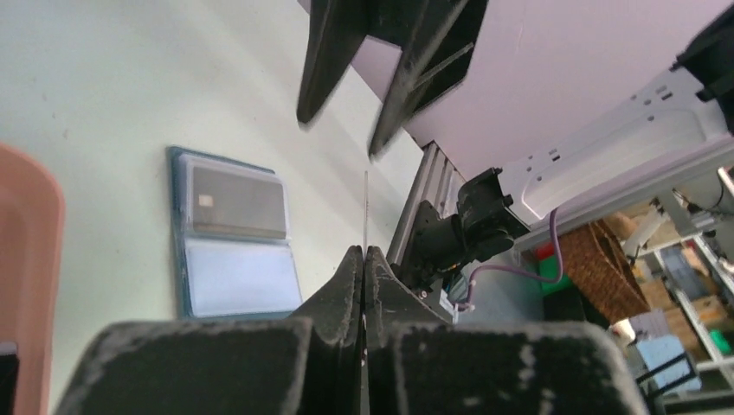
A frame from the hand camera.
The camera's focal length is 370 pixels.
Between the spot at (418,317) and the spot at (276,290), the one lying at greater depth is the spot at (276,290).
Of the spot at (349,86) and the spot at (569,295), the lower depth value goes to the spot at (349,86).
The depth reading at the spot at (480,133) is 73.7 centimetres.
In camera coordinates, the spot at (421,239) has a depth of 50.1 centimetres.
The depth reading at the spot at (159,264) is 26.1 centimetres.
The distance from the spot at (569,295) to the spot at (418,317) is 78.3 centimetres.
